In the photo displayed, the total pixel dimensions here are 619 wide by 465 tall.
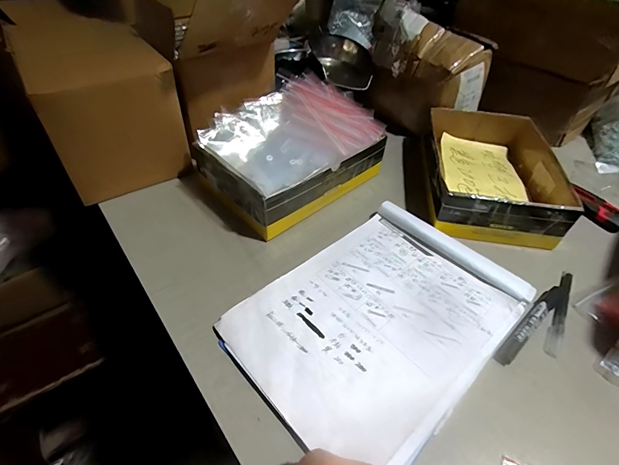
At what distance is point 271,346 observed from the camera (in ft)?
1.207

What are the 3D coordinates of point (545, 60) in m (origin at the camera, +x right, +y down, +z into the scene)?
(0.413, -0.301, 0.614)

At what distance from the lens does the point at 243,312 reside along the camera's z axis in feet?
1.282

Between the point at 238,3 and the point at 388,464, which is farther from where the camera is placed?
the point at 238,3

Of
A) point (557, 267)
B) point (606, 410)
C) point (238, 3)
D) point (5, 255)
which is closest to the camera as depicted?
point (606, 410)

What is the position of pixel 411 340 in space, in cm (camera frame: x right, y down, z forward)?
(11.1, 11.7, 38.1)

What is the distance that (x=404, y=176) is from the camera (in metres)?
0.602

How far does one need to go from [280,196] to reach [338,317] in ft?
0.545

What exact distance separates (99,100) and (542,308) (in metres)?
0.579

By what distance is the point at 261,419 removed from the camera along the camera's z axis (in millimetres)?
329

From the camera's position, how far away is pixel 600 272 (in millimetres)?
462

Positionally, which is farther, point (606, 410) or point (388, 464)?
point (606, 410)

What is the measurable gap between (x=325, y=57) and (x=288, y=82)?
0.658 ft

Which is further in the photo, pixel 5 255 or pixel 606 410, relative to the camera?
pixel 5 255

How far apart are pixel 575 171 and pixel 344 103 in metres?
0.434

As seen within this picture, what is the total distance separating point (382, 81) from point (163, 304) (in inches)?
22.13

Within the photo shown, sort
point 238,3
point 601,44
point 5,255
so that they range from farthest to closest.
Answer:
point 5,255, point 601,44, point 238,3

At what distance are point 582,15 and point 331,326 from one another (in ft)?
2.036

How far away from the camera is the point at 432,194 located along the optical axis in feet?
1.670

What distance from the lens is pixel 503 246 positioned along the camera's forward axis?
1.635ft

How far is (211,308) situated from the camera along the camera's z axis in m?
0.407

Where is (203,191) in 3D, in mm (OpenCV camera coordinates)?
(-166, -64, 548)

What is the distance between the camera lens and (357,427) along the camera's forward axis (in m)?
0.316
